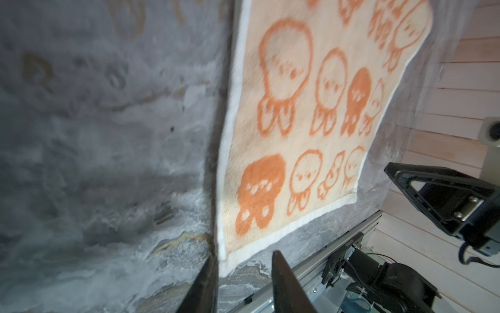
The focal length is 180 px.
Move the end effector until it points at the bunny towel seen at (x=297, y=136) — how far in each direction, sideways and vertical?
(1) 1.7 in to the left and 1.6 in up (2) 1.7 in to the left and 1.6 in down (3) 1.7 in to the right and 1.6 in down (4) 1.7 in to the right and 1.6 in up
4
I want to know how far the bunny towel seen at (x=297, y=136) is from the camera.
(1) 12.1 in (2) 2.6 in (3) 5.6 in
3
